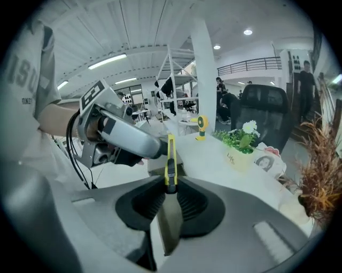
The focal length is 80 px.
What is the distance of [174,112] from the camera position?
143.1cm

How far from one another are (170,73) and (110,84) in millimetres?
4510

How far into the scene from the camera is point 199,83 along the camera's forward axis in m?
1.210

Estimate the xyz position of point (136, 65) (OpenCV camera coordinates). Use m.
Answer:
(-1.544, -3.203, 2.774)

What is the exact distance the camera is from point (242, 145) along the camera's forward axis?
234 mm

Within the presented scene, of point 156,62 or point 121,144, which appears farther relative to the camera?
point 156,62

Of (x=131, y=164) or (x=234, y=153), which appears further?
(x=234, y=153)

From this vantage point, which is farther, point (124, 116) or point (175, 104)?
point (175, 104)

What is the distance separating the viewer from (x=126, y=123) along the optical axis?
85mm

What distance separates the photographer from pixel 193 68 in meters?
1.277

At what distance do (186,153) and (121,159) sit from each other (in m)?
0.318

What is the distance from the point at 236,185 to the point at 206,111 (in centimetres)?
136.1

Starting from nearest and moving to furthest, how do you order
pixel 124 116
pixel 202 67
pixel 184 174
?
1. pixel 124 116
2. pixel 184 174
3. pixel 202 67

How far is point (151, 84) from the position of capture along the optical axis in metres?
4.709

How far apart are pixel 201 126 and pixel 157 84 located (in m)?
2.965

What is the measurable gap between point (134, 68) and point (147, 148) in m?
4.697

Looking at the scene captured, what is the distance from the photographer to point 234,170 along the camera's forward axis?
0.824ft

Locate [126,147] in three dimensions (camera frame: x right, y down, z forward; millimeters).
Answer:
(-50, 12, 83)

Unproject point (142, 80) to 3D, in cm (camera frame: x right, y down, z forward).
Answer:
(-182.9, -371.7, 450.1)

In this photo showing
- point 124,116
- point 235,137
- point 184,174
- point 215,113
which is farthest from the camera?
point 215,113

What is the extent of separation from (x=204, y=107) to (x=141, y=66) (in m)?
3.780

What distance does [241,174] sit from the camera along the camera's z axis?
22.6cm

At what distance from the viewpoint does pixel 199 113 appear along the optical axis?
4.819 ft
